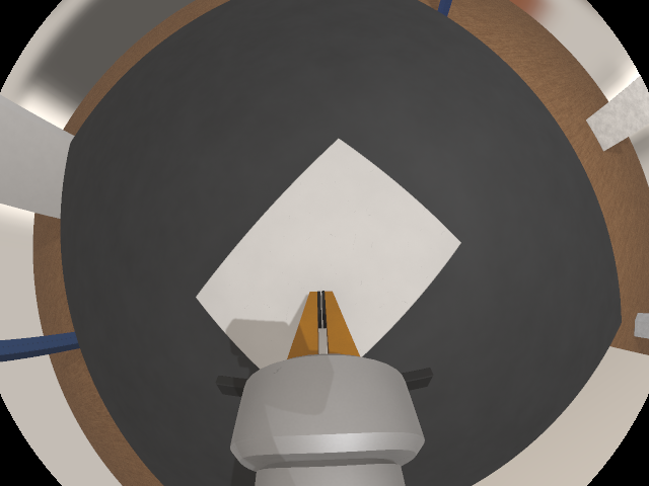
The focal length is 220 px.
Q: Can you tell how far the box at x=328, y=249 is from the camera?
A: ~178mm
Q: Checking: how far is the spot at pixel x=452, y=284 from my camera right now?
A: ~183mm
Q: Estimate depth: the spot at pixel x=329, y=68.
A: ~227mm
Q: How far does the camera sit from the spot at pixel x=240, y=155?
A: ~222mm
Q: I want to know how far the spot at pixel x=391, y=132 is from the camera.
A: ~207mm
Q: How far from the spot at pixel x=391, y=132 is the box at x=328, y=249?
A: ~143mm
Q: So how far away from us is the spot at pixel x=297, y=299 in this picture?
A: ~176mm
